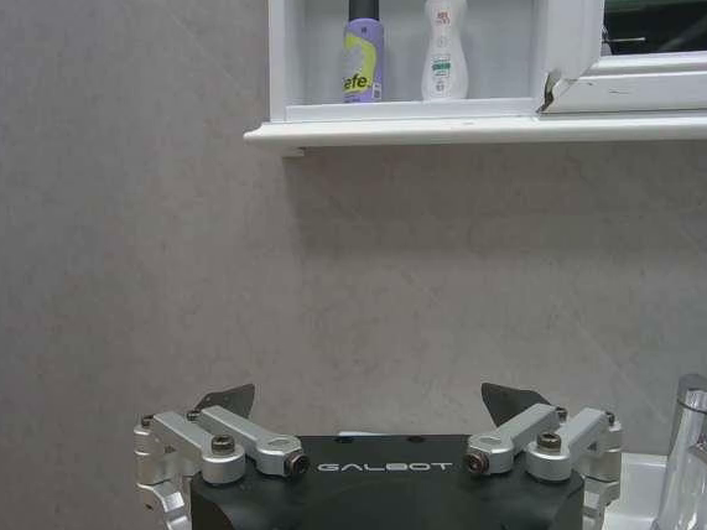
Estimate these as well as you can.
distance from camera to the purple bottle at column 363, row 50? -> 53.6 cm.
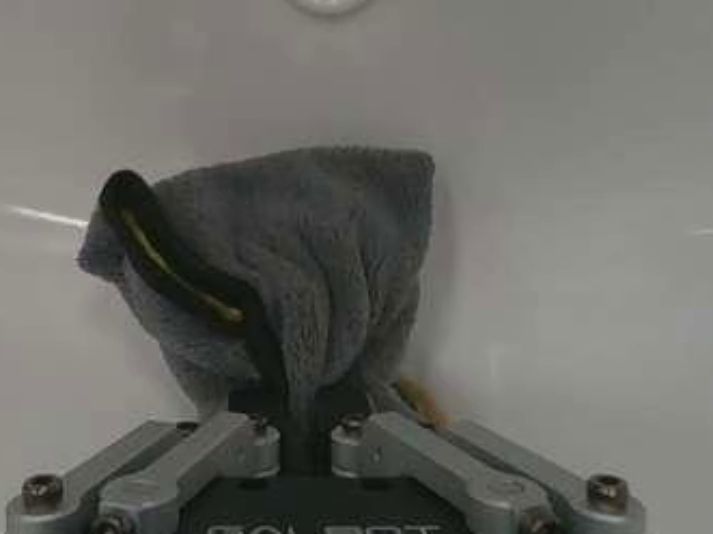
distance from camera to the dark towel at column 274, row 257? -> 18.7 cm.
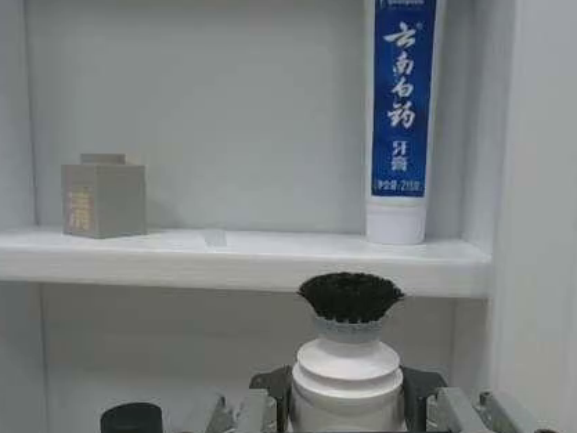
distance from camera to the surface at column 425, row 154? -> 28.0 cm.
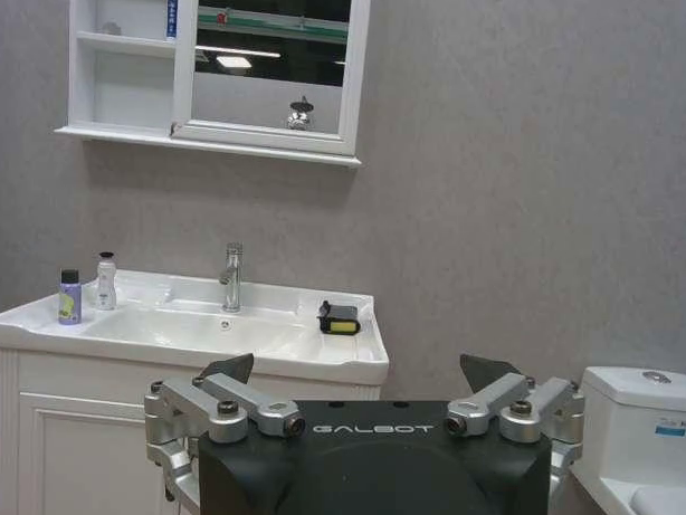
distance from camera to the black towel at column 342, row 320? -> 110.6 cm.
